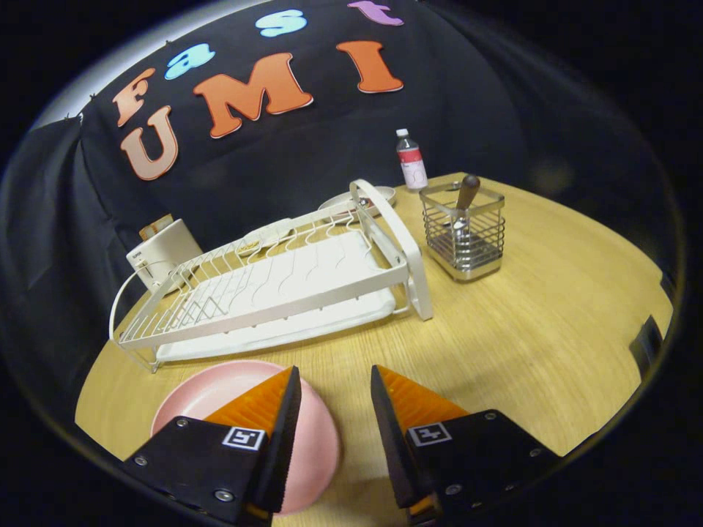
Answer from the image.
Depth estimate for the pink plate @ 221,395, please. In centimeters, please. about 17.8 centimeters
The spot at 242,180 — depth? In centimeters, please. about 65.6 centimeters
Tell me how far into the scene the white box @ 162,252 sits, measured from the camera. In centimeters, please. about 42.2 centimeters
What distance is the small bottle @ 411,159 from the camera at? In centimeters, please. about 51.8 centimeters
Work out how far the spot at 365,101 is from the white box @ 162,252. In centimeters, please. about 72.8 centimeters
